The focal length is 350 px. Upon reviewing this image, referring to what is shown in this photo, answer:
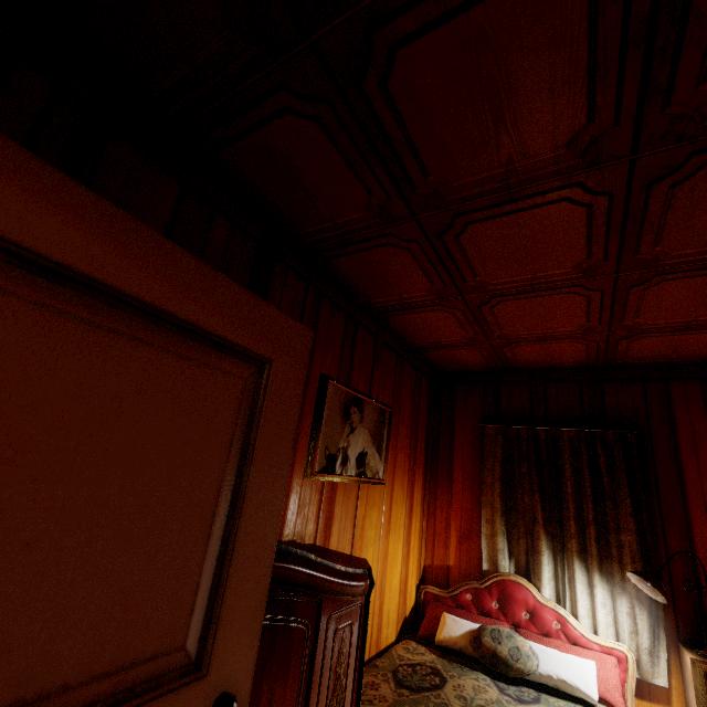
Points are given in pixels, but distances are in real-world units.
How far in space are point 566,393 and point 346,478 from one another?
2.32 metres

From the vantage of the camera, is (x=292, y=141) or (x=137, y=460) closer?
(x=137, y=460)

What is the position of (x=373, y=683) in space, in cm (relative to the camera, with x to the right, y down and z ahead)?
(13, 204, 219)

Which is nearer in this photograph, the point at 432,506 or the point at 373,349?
the point at 373,349

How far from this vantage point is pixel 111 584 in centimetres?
60

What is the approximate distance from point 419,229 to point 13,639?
184 cm

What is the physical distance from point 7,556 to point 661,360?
12.9 feet

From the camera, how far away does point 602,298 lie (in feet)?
7.15

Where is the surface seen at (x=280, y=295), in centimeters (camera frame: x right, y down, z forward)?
(-41, -33, 199)

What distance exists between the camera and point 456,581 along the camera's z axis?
3.30 meters

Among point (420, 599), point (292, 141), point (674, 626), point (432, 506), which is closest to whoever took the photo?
point (292, 141)

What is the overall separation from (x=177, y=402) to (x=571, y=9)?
4.49 feet

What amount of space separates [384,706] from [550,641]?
4.77 ft

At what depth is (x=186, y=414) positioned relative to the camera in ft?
2.39

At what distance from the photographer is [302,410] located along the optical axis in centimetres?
209

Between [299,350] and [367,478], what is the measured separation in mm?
1838

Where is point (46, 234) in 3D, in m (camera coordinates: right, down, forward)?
(-0.48, -0.19, 0.55)

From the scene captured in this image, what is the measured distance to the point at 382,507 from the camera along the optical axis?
2.85m

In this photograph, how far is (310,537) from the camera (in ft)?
6.84

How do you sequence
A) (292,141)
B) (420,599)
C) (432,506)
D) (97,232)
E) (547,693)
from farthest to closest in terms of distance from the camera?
1. (432,506)
2. (420,599)
3. (547,693)
4. (292,141)
5. (97,232)

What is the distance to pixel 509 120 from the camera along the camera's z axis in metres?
1.21

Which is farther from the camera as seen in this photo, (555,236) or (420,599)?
(420,599)

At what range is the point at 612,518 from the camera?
281cm
